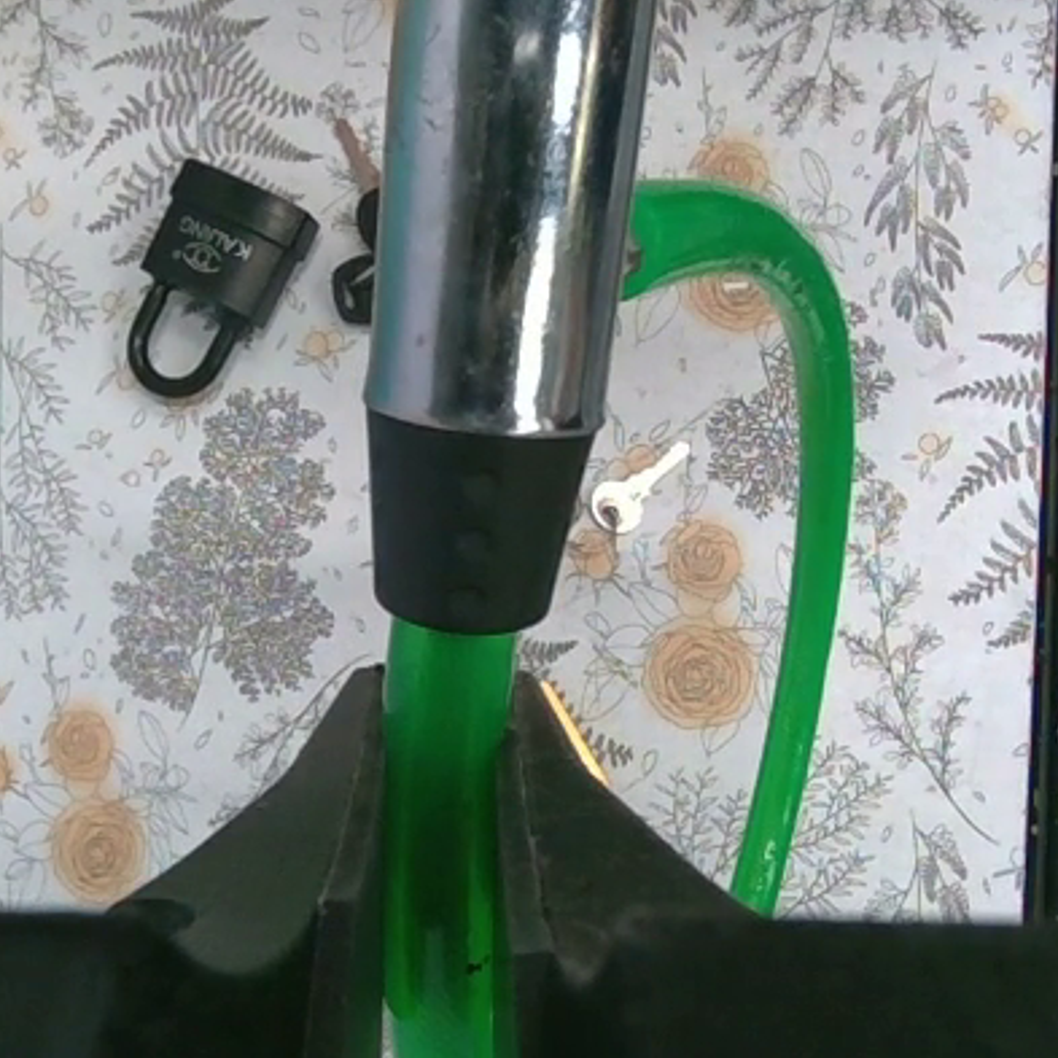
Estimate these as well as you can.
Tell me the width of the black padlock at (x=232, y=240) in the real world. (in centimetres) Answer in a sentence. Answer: The physical width of the black padlock at (x=232, y=240) comes out to 5.4 cm.
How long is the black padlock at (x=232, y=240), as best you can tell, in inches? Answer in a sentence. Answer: The maximum extent of the black padlock at (x=232, y=240) is roughly 3.5 in.
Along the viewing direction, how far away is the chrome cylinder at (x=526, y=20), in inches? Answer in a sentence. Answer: The camera is separated from the chrome cylinder at (x=526, y=20) by 3.5 in.
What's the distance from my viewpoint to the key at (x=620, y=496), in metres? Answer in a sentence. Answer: The z-distance from the camera to the key at (x=620, y=496) is 0.429 m.
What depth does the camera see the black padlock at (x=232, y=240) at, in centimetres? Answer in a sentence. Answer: The black padlock at (x=232, y=240) is at a depth of 44.0 cm.
